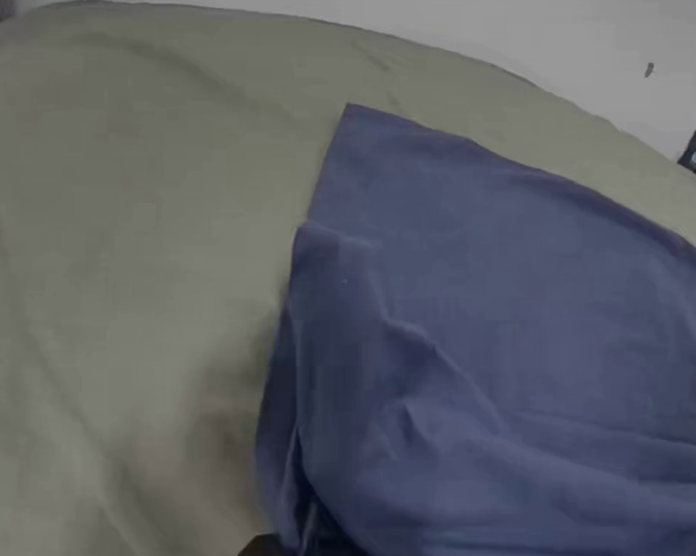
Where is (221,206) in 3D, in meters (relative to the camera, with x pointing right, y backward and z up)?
(-0.066, -0.215, 0.040)

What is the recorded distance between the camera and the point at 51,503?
9.8cm

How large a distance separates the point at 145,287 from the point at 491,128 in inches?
15.66

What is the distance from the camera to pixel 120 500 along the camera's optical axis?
10.6cm

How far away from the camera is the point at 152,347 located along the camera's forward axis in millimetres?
146

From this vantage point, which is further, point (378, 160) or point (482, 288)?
point (378, 160)

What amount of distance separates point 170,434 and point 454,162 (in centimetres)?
27.0

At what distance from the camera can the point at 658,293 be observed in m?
0.267

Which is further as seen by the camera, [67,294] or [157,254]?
[157,254]

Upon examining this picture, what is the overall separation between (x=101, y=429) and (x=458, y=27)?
0.997 m

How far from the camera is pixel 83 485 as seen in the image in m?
0.105

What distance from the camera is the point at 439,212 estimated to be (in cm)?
26.2

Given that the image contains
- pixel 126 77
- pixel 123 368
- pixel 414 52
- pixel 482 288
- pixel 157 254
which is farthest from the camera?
pixel 414 52

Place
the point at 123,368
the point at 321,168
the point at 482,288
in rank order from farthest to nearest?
the point at 321,168 → the point at 482,288 → the point at 123,368

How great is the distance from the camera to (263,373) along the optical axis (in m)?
0.150

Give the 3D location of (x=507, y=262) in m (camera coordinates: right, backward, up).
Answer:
(0.097, -0.245, 0.012)

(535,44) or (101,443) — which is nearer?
(101,443)

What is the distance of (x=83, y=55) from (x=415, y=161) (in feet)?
1.363

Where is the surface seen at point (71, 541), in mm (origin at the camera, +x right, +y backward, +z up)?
(-87, -91, -80)

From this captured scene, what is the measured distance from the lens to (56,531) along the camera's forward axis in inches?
3.63

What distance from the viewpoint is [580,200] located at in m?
0.317

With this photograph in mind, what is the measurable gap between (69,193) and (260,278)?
0.427 feet

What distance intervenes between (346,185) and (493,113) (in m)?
0.331
